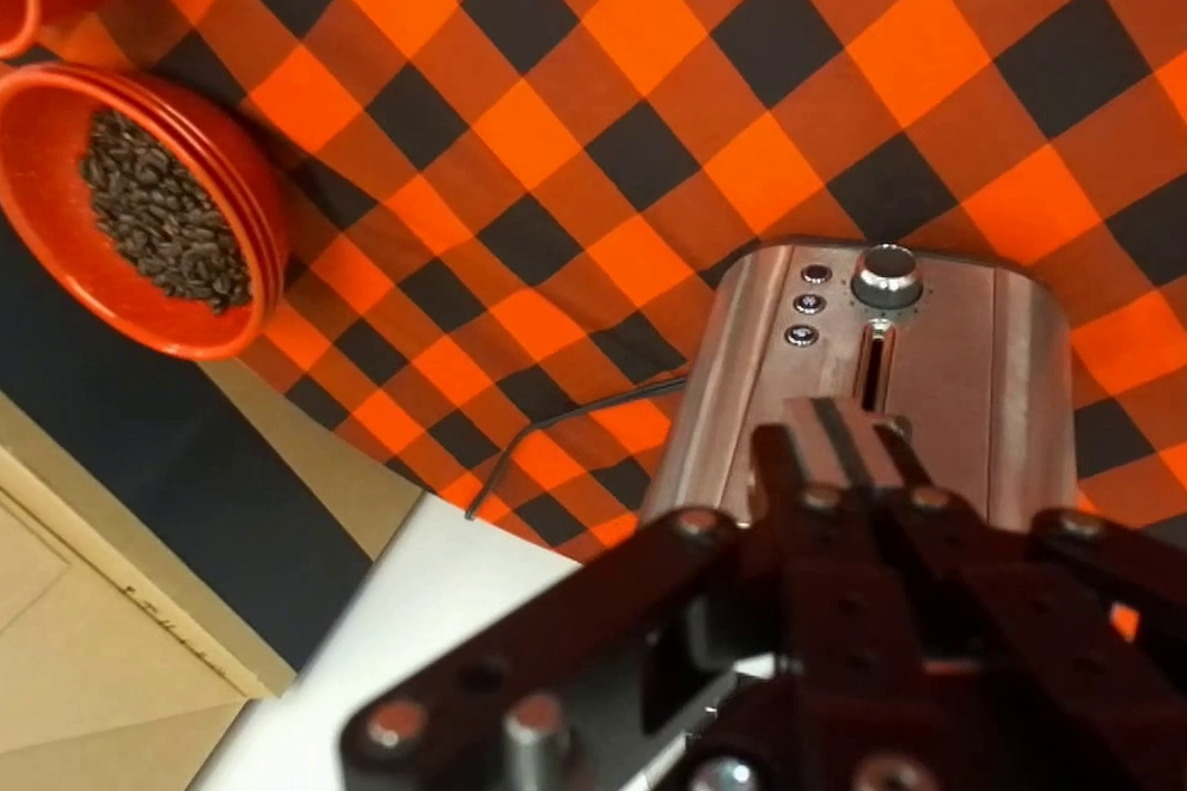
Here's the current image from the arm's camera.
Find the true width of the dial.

roughly 2.6 cm

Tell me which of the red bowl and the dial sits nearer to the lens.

the dial

